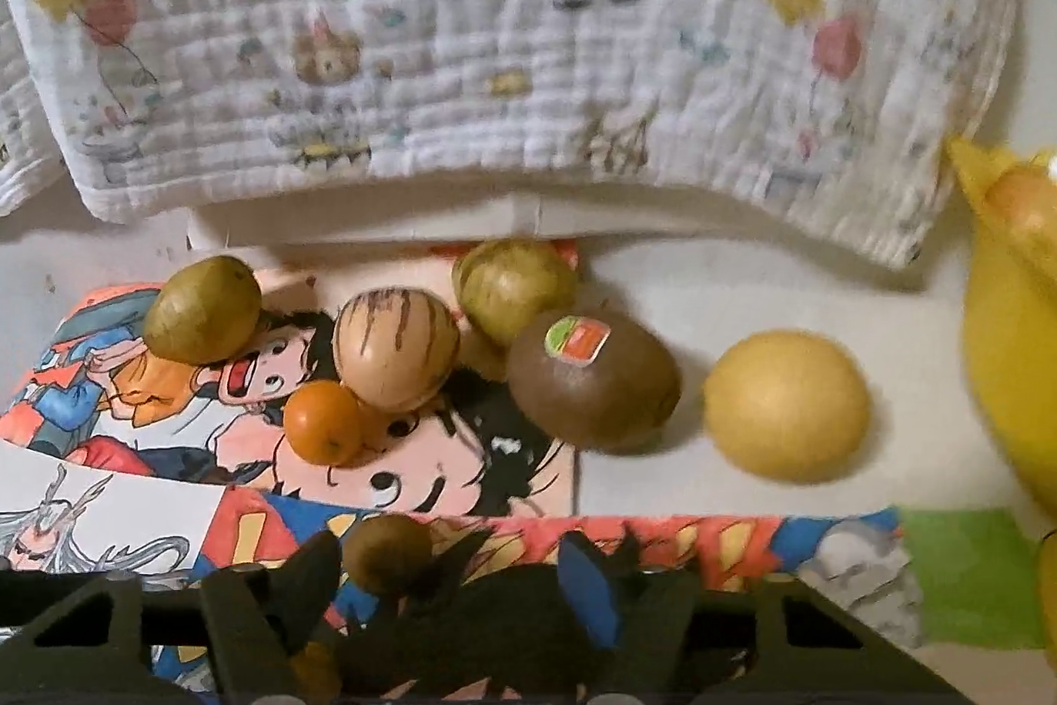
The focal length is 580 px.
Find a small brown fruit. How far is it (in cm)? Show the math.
Location: (386, 552)
Edge pixels: (367, 591), (404, 515)
Apparent size = √((404 - 367)² + (591 - 515)²) = 85 px
Real size ≈ 2.8 cm
Distance = focal length × real size / apparent size = 580 × 2.8 / 85 = 19.1 cm
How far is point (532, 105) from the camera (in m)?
0.216
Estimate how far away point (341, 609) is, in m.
0.187
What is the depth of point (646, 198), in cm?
24.9
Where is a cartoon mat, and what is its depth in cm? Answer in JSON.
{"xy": [442, 483], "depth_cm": 22.0}
